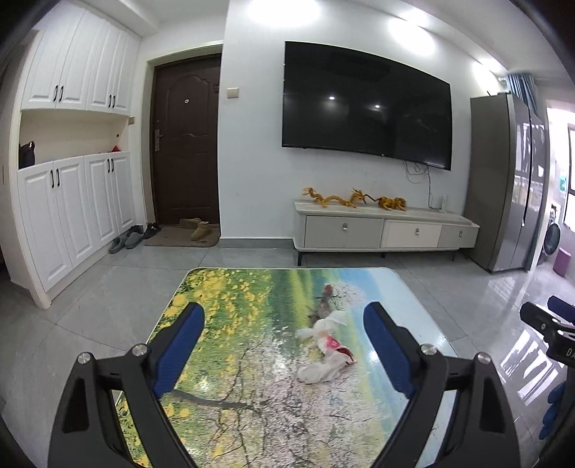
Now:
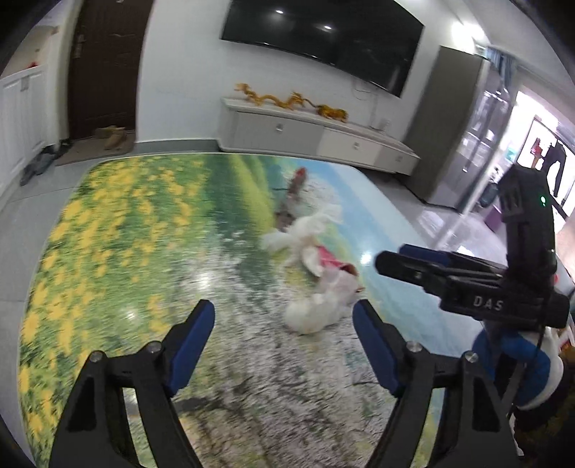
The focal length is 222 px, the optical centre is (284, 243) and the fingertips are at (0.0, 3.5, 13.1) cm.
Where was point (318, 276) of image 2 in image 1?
[324, 354]
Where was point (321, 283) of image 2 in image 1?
[325, 357]
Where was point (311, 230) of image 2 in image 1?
[323, 327]
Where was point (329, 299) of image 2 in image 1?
[325, 366]
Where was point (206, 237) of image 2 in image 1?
[265, 328]
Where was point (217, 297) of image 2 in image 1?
[265, 360]
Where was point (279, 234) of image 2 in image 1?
[306, 329]
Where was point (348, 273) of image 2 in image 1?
[342, 352]
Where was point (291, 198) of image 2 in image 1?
[322, 306]
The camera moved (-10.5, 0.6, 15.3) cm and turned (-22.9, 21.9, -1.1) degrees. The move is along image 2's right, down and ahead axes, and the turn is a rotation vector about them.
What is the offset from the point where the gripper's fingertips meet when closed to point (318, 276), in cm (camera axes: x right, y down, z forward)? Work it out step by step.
In image 1: (324, 354)
Lens distortion: too large to triangulate
Estimated depth ≈ 21.8 cm
Right of the camera ≈ 3.5 cm
Down from the camera ≈ 3.4 cm
Offset = (right, down, depth) − fingertips = (3.5, 3.4, 21.8) − (0.0, 3.5, 13.1) = (3.5, -0.1, 8.7) cm
Between the fingers? no
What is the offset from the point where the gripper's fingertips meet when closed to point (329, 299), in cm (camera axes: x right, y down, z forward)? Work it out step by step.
In image 1: (325, 366)
Lens distortion: too large to triangulate
Estimated depth ≈ 18.9 cm
Right of the camera ≈ 4.0 cm
Down from the camera ≈ 5.0 cm
Offset = (right, down, depth) − fingertips = (4.0, 5.0, 18.9) − (0.0, 3.5, 13.1) = (4.0, 1.5, 5.8) cm
Between the fingers? no
